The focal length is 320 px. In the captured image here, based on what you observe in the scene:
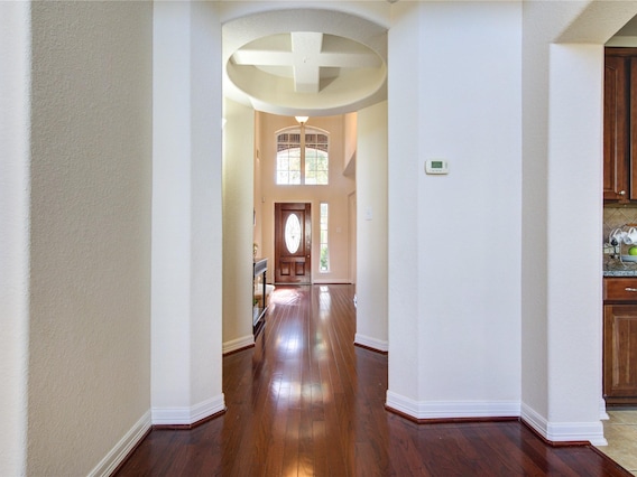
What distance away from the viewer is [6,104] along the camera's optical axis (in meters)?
1.05

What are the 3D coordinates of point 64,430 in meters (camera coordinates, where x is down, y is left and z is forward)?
(0.70, 0.93, 1.18)

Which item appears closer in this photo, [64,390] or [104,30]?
[64,390]

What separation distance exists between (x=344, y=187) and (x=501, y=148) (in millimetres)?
6303

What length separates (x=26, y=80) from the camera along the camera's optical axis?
1053mm

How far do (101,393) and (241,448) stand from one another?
2.31 ft

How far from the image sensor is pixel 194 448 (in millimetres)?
1612

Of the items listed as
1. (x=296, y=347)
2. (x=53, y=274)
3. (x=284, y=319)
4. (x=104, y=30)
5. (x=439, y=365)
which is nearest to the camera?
(x=53, y=274)

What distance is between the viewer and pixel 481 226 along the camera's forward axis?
6.25 ft

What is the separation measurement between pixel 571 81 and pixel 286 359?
8.88 ft

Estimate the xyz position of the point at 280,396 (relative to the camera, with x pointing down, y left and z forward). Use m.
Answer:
(1.05, 0.25, 2.13)

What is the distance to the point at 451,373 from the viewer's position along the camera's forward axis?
6.22ft

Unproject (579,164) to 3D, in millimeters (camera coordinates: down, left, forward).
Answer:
(-392, -1370, 1695)

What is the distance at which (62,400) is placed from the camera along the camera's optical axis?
3.82 ft

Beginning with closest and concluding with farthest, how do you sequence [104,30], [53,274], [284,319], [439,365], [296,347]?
[53,274] → [104,30] → [439,365] → [296,347] → [284,319]

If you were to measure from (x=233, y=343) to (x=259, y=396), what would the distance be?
3.24ft

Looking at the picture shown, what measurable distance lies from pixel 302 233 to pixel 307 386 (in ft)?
19.7

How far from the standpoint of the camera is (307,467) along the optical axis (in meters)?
1.47

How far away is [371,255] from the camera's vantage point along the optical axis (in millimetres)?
3205

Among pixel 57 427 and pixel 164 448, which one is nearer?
pixel 57 427

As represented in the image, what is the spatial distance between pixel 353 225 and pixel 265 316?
13.3 ft

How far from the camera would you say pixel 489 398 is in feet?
6.23

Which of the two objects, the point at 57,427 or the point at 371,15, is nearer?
the point at 57,427
